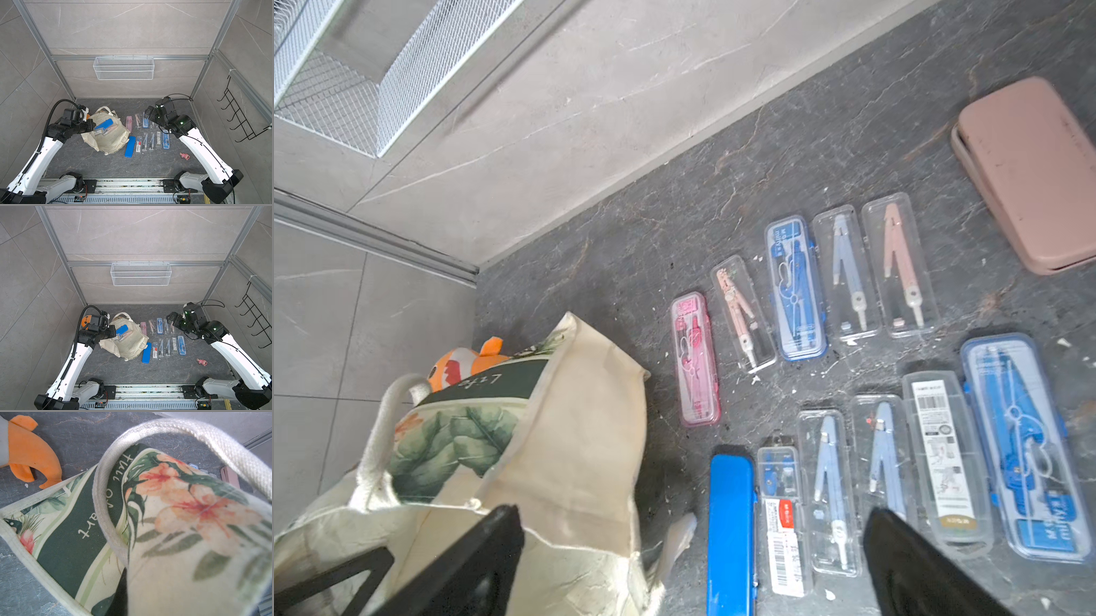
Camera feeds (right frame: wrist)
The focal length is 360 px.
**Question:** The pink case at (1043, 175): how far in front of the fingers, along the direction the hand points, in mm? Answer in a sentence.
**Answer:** The approach depth from the fingertips to the pink case at (1043, 175) is about 276 millimeters.

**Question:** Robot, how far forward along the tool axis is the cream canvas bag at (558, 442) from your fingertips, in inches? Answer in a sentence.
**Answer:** Projected onto the approach axis, the distance from the fingertips to the cream canvas bag at (558, 442) comes to 6.8 inches.

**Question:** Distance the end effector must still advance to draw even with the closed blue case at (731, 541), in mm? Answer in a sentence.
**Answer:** Along the tool axis, the closed blue case at (731, 541) sits beyond the tool tip by 181 millimeters.

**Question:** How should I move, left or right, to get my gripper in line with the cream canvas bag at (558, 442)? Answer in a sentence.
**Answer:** In this image, the cream canvas bag at (558, 442) sits on the gripper's left.

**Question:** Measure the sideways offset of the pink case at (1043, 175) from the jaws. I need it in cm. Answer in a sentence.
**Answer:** Relative to the jaws, the side-to-side position of the pink case at (1043, 175) is 29.7 centimeters to the right.

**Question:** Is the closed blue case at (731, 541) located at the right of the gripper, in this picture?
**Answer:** yes

